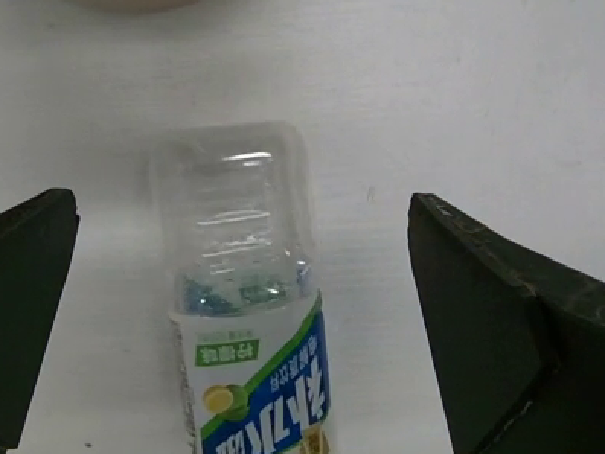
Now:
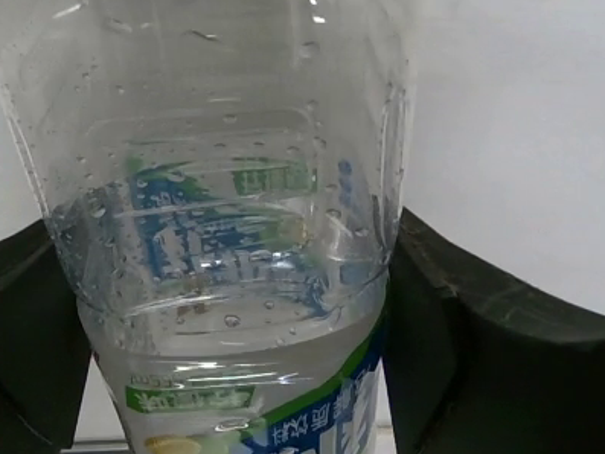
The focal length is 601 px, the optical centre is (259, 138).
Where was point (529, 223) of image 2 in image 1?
hidden
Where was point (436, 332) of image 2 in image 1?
on the gripper
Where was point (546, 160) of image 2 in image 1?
hidden
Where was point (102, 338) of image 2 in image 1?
moved
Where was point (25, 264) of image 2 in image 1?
on the gripper
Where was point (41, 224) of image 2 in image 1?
on the gripper
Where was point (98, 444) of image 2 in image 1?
out of view
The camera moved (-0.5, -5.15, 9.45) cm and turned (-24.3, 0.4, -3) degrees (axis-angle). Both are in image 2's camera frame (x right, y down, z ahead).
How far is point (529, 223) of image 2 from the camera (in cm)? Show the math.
Same point in image 1: hidden, so can't triangulate
Depth ≈ 22.8 cm
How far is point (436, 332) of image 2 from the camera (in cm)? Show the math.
Same point in image 1: it moves with the camera, so can't triangulate
Depth ≈ 8.9 cm
